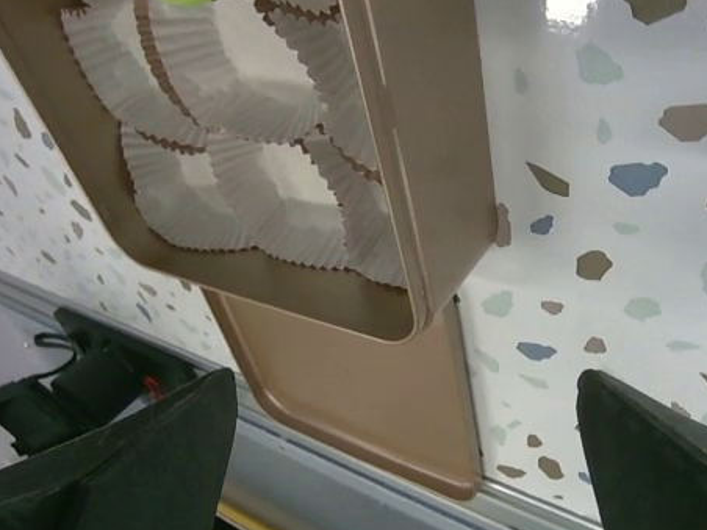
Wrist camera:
Does the surface at [57, 47] or the surface at [552, 61] sit farther from the camera?
The surface at [57, 47]

Report the depth value at the surface at [560, 294]. (in mm)
Roughly 243 mm

How far away from the viewer does the surface at [94, 321] sit? (in mm)
Roughly 603 mm

From the camera's viewpoint, is the surface at [175, 161] closer in than the surface at [659, 232]? Answer yes or no.
No

Check whether the distance from the camera to the surface at [102, 210] exceeds 180 mm. Answer yes or no.
Yes

What is the direct line distance between the surface at [102, 210] and the surface at [175, 161]? (in mm)
Roughly 44 mm

